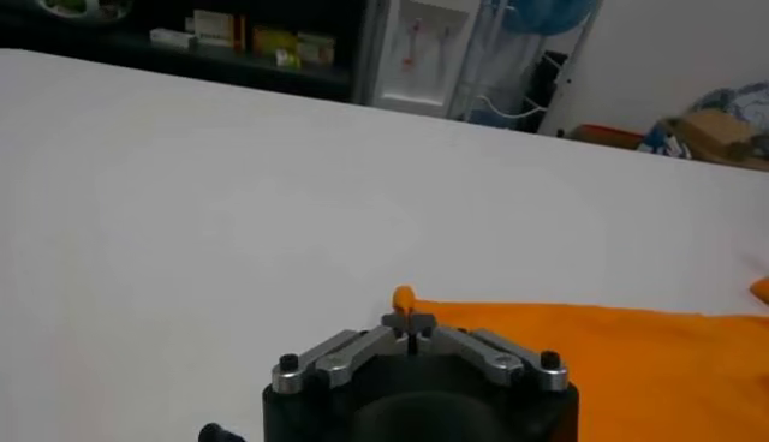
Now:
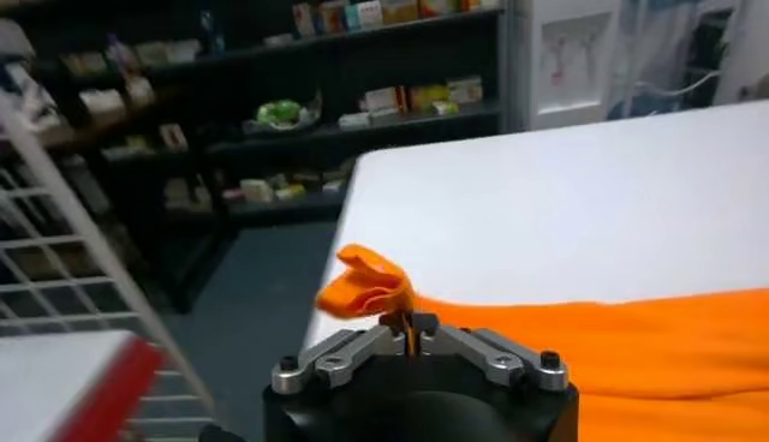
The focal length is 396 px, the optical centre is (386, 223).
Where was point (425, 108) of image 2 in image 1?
[267, 53]
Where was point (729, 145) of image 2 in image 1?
[480, 175]
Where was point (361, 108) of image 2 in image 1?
[186, 28]
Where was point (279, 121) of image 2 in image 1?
[57, 4]
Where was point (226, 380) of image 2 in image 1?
out of view
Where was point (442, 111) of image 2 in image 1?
[282, 61]
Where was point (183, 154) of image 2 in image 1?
out of view
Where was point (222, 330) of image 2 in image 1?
out of view
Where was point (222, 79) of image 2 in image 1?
out of view
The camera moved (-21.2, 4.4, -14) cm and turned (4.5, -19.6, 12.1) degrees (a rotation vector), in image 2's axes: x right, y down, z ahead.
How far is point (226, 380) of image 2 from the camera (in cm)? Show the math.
In image 1: out of view, so can't triangulate
Depth by eye ≈ 137.7 cm
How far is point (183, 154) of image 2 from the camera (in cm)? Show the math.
In image 1: out of view, so can't triangulate
Depth by eye ≈ 186.8 cm
